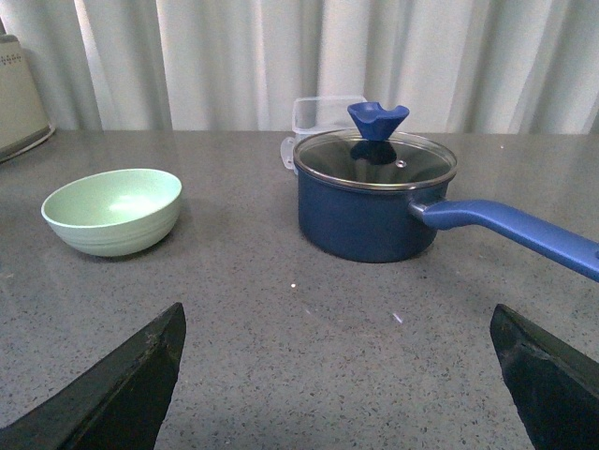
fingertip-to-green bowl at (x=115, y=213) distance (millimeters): 412
